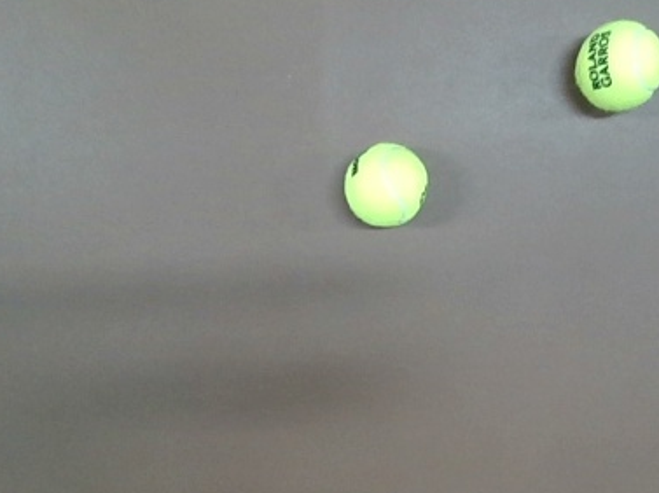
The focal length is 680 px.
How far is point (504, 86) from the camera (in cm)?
57.3
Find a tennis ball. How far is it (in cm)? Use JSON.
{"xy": [621, 62], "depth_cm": 51.0}
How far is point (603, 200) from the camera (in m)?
0.586
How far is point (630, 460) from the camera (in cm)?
62.4
